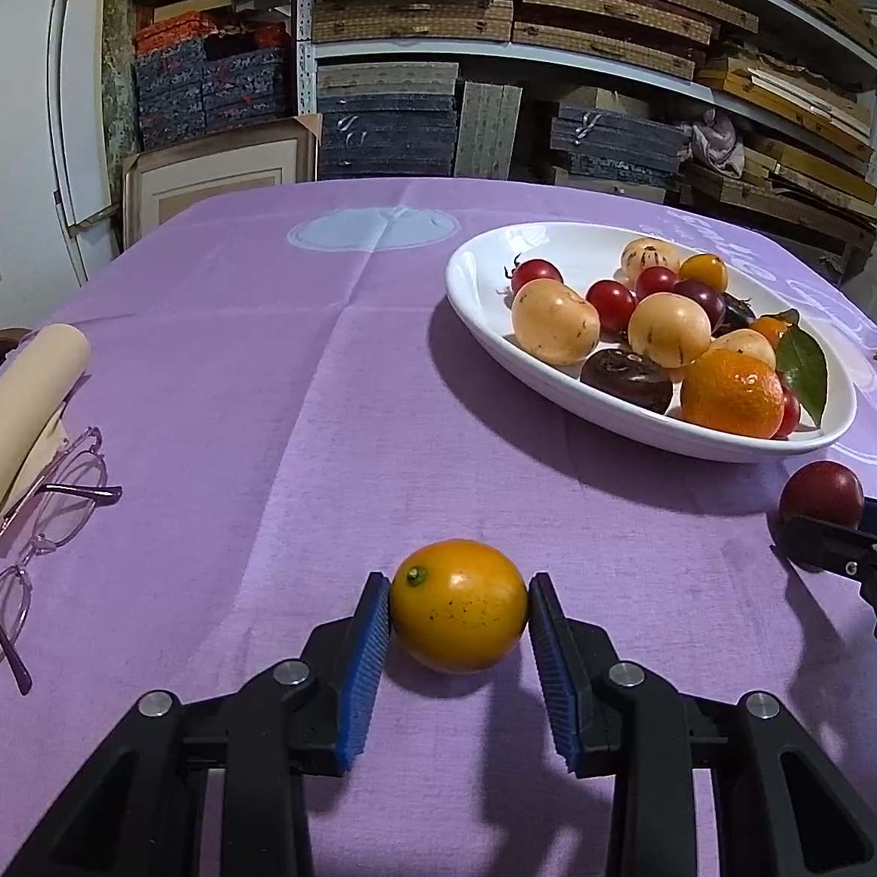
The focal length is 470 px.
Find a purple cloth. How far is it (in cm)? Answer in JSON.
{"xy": [277, 375], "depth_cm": 22.5}
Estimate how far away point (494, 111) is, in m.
1.020
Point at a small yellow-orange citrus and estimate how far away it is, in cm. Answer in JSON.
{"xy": [458, 618], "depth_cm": 10.5}
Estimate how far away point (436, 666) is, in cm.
11.2
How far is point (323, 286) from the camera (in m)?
0.302
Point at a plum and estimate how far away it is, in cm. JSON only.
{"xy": [820, 494], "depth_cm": 14.6}
